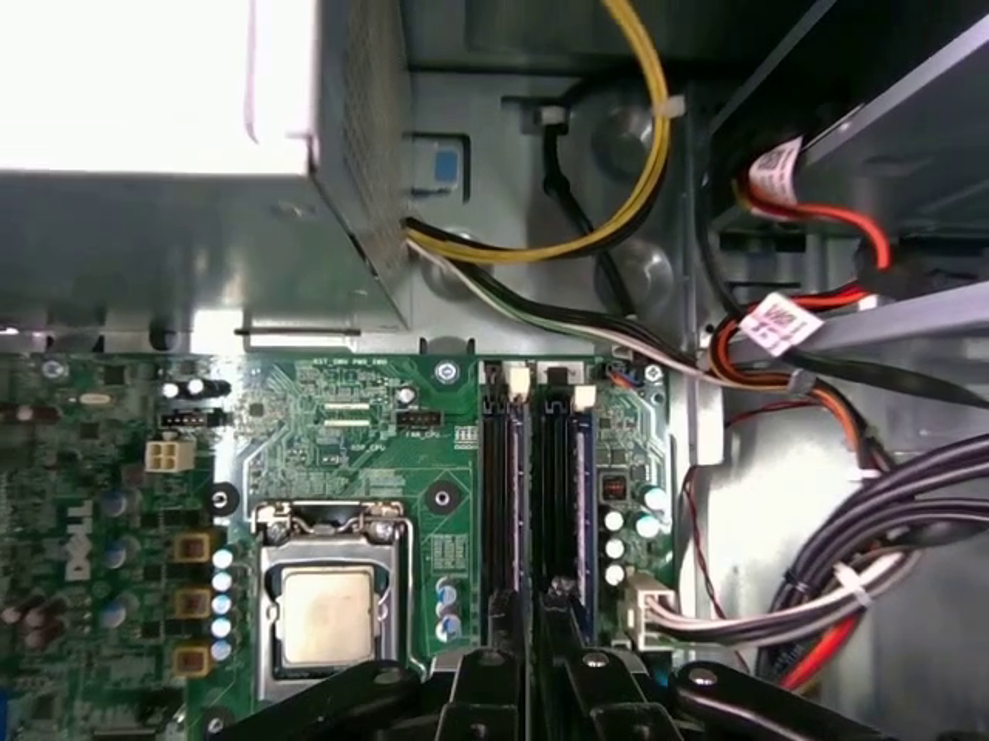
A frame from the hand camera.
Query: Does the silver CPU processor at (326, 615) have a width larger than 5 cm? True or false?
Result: False
